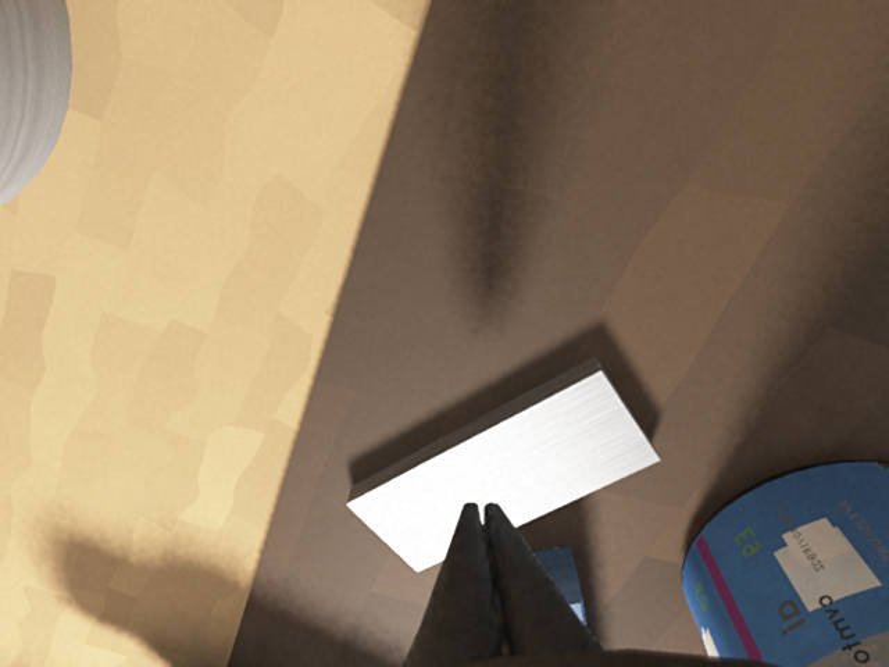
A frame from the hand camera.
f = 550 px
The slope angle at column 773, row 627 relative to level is 90 deg.
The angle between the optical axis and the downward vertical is 29 deg.
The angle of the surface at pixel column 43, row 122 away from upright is 0 deg.
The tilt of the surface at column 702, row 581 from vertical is 0 deg.
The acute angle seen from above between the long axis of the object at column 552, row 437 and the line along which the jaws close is 36 deg.
